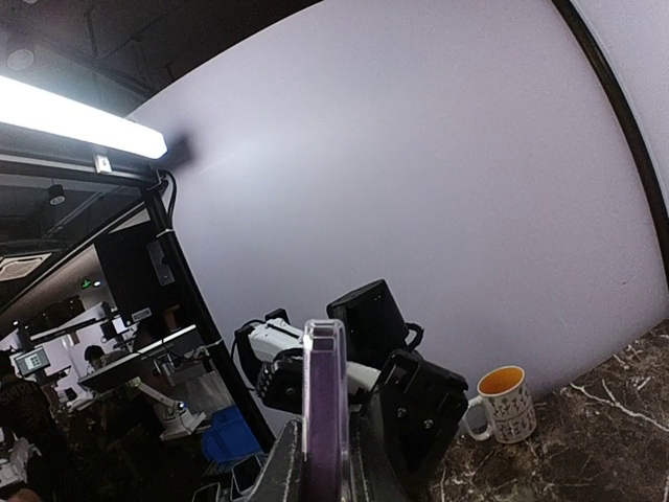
From the camera's point of view, is the surface at (137,371) more than 1100 millimetres away? Yes or no? no
depth from camera for the mug @ (504,404)
I need it in millimetres. A rough figure will do. 498 millimetres
Work out which of the surface at (112,465) and the surface at (442,95) is closer to the camera. the surface at (442,95)
How much more depth does the surface at (306,177) have than the surface at (412,392) (millimetres)? A rough figure will do. 432 millimetres
Tell me the distance between the camera and the surface at (448,466). I need it in millimetres. A rough figure will do. 538 millimetres
Any idea how far the mug @ (504,404) is from the surface at (448,466) (millimetres)? A rough figure will do. 159 millimetres
